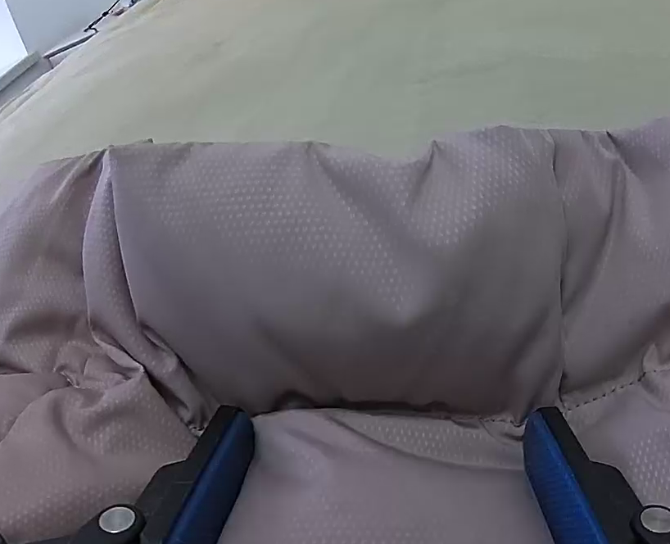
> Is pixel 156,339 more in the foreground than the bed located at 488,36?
yes
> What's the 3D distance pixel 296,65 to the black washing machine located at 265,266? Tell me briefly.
I can't spot any black washing machine.
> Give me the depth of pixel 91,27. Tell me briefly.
The depth is 1386 mm.
